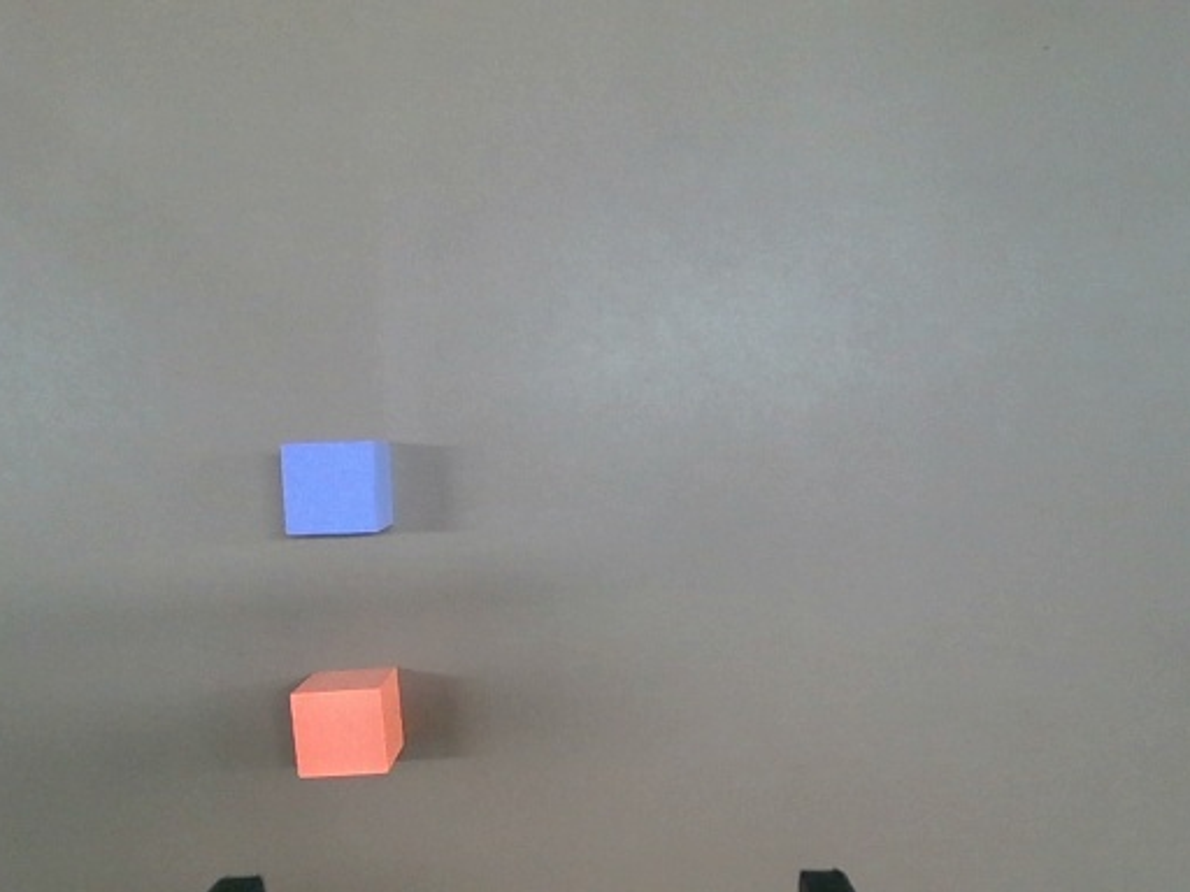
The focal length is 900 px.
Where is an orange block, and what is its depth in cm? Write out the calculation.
Position in the image: (347, 718)
Edges: (291, 728), (402, 719)
Apparent size = sqrt((402 - 291)^2 + (728 - 719)^2) = 111 px
Physical size ≈ 7.5 cm
Depth = focal length * physical size / apparent size = 900 * 7.5 / 111 = 60.8 cm
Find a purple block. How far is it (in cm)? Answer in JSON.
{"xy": [338, 488], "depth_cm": 58.8}
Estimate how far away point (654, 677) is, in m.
0.672
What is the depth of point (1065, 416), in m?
0.649
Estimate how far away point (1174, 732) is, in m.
0.684
